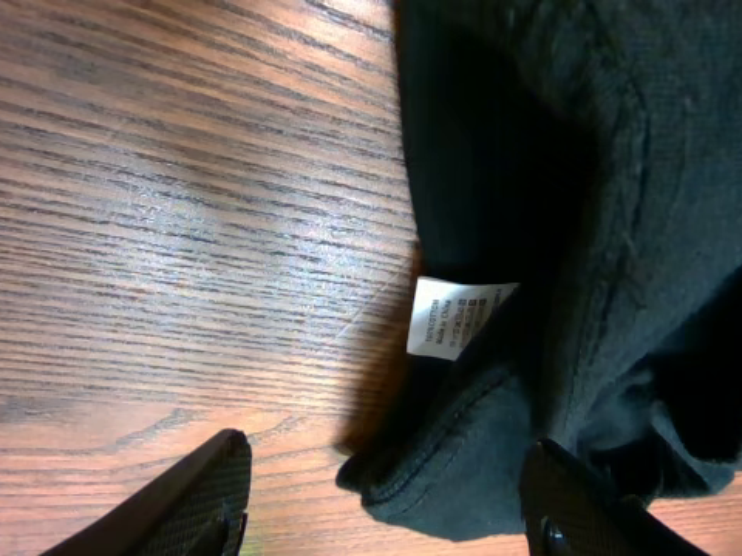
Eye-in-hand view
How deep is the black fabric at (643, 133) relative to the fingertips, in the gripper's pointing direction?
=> ~2.5 cm
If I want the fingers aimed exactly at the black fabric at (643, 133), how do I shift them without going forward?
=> 4.8 cm to the right, 5.6 cm up
